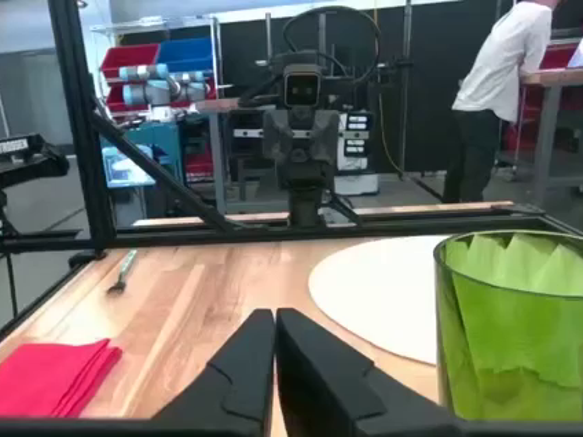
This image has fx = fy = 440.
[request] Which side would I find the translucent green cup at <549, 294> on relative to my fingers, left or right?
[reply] right
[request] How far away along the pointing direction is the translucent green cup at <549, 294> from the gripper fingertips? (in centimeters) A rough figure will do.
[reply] 6
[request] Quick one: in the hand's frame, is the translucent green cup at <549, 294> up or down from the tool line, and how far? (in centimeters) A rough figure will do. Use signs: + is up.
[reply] -2
